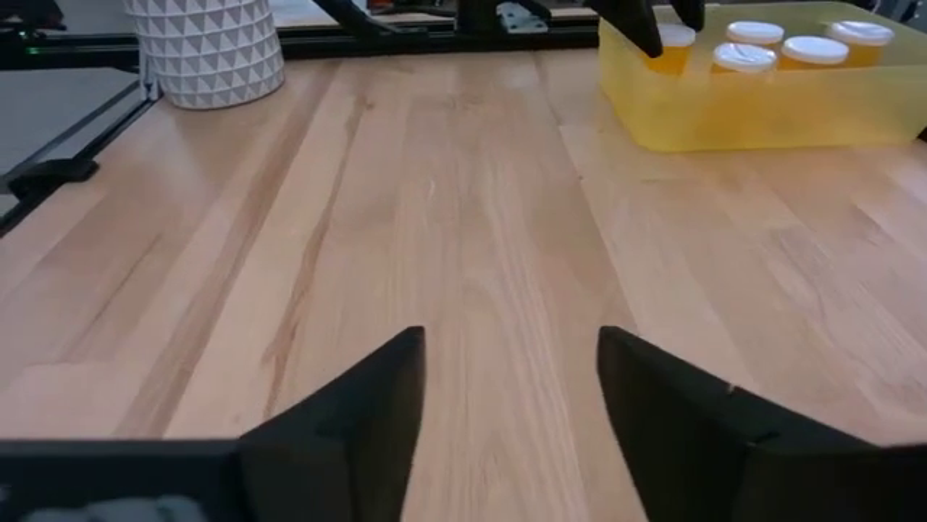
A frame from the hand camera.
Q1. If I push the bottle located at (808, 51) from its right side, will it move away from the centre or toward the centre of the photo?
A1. toward the centre

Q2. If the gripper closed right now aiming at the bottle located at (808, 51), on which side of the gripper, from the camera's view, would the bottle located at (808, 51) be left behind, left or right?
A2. right

